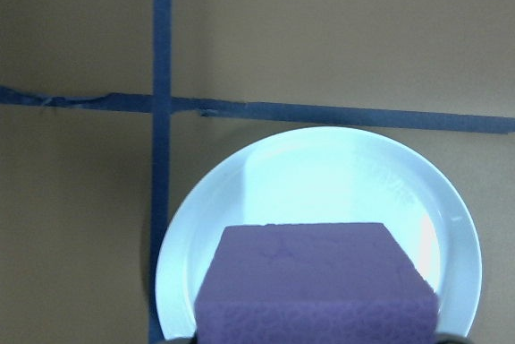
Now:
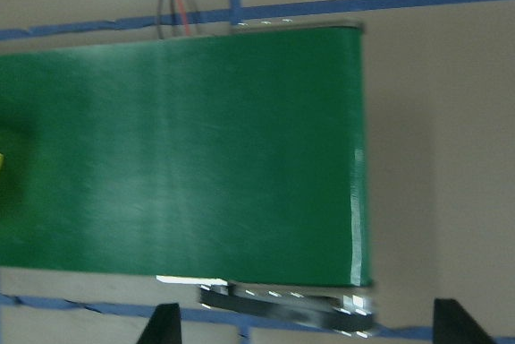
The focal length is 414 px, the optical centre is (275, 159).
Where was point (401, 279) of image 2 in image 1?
out of view
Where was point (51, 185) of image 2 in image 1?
out of view
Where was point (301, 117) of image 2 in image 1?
out of view
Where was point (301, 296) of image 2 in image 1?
out of view
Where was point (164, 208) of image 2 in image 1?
out of view
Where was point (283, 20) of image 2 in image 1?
out of view
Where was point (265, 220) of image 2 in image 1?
out of view
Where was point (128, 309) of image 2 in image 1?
out of view
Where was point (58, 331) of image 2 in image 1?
out of view
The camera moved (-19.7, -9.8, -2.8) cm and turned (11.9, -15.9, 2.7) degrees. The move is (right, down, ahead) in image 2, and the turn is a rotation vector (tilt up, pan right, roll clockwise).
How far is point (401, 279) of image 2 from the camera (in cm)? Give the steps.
Match in image 1: out of view, so can't triangulate
Estimated depth ≈ 30.3 cm
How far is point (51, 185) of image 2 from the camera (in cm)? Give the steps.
Match in image 1: out of view, so can't triangulate
Estimated depth ≈ 28.9 cm
